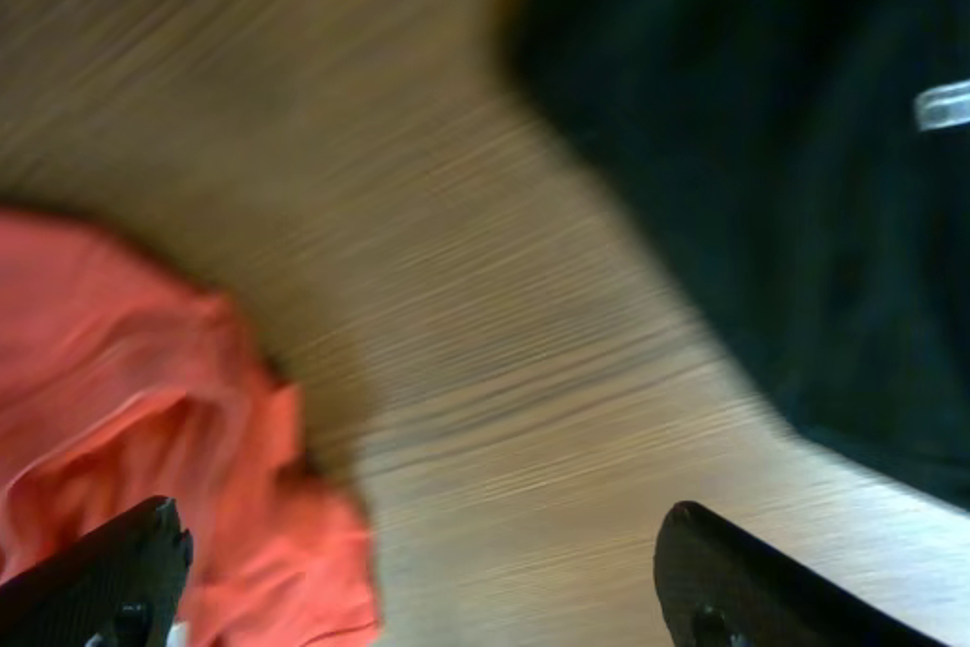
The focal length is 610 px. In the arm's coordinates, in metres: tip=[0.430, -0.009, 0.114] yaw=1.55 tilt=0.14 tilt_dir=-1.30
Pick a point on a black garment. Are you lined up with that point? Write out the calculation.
Black garment: pixel (723, 83)
Where the gripper would land: (471, 250)
Gap right in the picture ≈ 0.064 m
Gap up in the picture ≈ 0.055 m
Picture right, in the arm's axes = (cos(yaw), sin(yaw)) = (cos(1.55), sin(1.55)) = (0.021, 1.000)
Picture up, in the arm's axes = (-sin(yaw), cos(yaw)) = (-1.000, 0.021)
Move = gap right × picture right + gap up × picture up = 0.064 × (0.021, 1.000) + 0.055 × (-1.000, 0.021) = (-0.054, 0.065) m
Target = tip + move = (0.430, -0.009) + (-0.054, 0.065) = (0.376, 0.056) m
Distance to move = √((-0.054)² + 0.065²) = 0.085 m
Lined up (within 0.02 m)? 0.085 ≥ 0.02, so no
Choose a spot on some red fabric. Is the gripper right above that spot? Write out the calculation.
Red fabric: pixel (53, 391)
Where the gripper would land: (471, 250)
Gap right in the picture ≈ -0.135 m
Gap up in the picture ≈ -0.043 m
Picture right, in the arm's axes = (cos(yaw), sin(yaw)) = (cos(1.55), sin(1.55)) = (0.021, 1.000)
Picture up, in the arm's axes = (-sin(yaw), cos(yaw)) = (-1.000, 0.021)
Move = gap right × picture right + gap up × picture up = -0.135 × (0.021, 1.000) + (-0.043) × (-1.000, 0.021) = (0.040, -0.136) m
Target = tip + move = (0.430, -0.009) + (0.040, -0.136) = (0.470, -0.145) m
Distance to move = √(0.040² + (-0.136)²) = 0.142 m
Lined up (within 0.02 m)? 0.142 ≥ 0.02, so no
